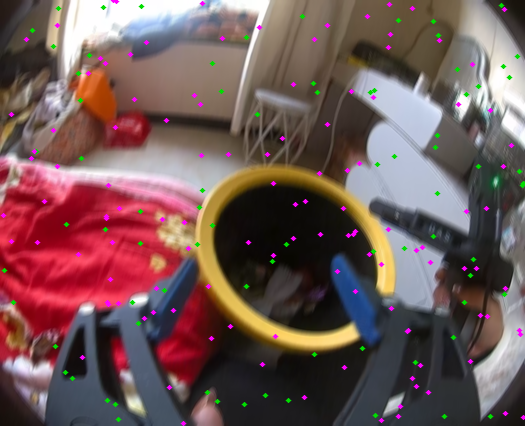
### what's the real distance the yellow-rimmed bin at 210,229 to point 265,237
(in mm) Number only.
185

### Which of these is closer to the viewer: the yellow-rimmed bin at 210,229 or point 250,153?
yellow-rimmed bin at 210,229

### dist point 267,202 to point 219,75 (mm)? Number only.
1164

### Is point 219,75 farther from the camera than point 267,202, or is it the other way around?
point 219,75

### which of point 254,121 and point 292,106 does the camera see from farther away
point 254,121

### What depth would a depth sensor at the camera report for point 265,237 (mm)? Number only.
384

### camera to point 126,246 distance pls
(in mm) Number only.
192

